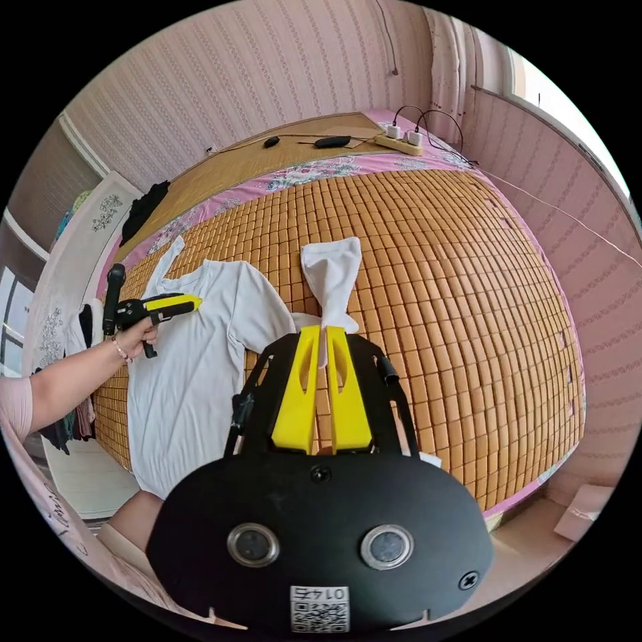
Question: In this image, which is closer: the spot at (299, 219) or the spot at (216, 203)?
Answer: the spot at (299, 219)

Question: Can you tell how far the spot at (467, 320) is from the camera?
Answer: about 26.2 centimeters

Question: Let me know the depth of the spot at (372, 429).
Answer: about 6.0 centimeters

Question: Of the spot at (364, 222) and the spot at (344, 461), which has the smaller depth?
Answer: the spot at (344, 461)

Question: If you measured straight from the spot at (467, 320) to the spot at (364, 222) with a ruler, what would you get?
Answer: about 28.8 centimeters

